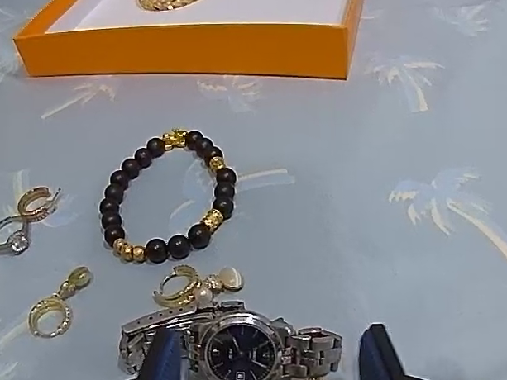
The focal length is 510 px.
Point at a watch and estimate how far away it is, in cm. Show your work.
Location: (241, 353)
Edge pixels: (126, 323), (332, 371)
Span in the image = sqrt((332 - 126)^2 + (371 - 323)^2) = 212 px
Real span ≈ 6.3 cm
Distance from the camera = focal length * real span / span in the image = 510 * 6.3 / 212 = 15.2 cm
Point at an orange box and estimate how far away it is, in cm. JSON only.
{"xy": [250, 28], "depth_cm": 24.3}
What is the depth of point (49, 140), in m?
0.245
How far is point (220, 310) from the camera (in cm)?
15.1
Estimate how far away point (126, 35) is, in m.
0.261
